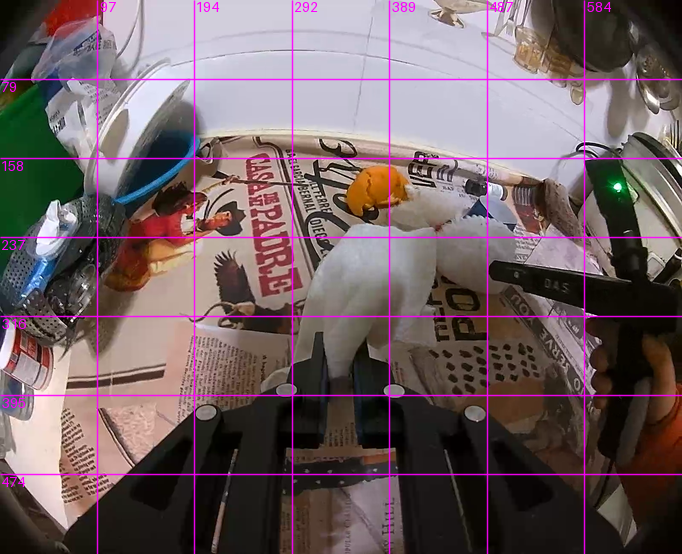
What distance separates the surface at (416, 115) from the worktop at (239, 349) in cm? 36.2 centimeters
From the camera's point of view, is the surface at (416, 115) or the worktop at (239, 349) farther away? The surface at (416, 115)
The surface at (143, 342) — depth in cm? 17.2 centimeters
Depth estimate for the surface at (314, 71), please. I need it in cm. 26.1 centimeters
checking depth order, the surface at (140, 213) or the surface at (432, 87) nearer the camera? The surface at (140, 213)
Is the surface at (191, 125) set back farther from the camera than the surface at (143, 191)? Yes
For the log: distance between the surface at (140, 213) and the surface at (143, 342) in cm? 15.5 centimeters
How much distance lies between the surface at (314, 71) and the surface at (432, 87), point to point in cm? 16.0 centimeters
